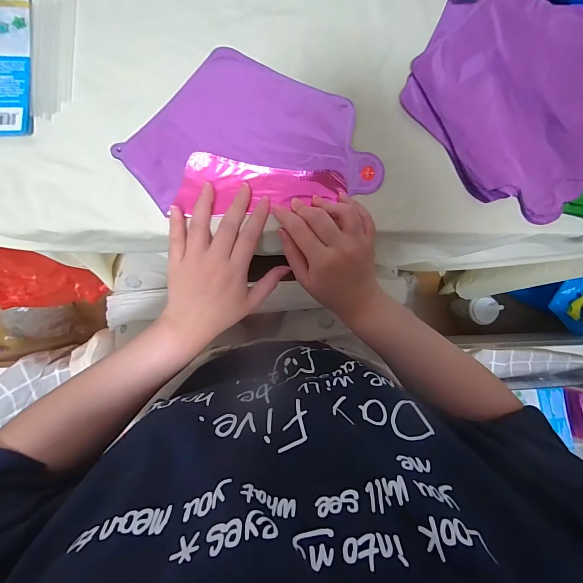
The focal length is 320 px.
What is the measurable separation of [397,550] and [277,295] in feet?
1.378

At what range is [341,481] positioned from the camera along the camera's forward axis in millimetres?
221

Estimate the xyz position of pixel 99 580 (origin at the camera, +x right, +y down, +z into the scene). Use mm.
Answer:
(-98, 148, 183)

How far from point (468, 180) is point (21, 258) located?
632 millimetres

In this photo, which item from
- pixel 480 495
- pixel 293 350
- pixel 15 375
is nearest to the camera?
pixel 480 495

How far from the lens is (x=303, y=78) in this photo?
34.1 centimetres

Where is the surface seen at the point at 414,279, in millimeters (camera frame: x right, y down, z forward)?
(423, -42, 1081)

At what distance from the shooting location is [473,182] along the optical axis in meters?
0.341

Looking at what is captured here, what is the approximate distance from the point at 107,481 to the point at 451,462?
0.796ft

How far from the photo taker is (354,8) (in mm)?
343

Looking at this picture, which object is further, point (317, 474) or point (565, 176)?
point (565, 176)

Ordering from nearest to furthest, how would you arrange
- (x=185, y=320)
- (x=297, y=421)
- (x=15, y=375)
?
1. (x=297, y=421)
2. (x=185, y=320)
3. (x=15, y=375)

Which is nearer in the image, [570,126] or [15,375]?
[570,126]

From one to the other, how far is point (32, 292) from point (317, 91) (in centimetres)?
55.3

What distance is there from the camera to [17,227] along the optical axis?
34.4cm

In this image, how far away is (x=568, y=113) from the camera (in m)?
0.336

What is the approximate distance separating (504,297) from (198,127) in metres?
1.028

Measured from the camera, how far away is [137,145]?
33.9 cm

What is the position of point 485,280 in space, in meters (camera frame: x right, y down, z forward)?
(0.521, -0.031, 0.837)

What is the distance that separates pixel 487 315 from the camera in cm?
95.4

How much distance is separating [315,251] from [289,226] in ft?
0.126

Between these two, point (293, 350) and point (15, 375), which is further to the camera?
point (15, 375)

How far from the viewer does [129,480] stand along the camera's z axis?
0.785 ft
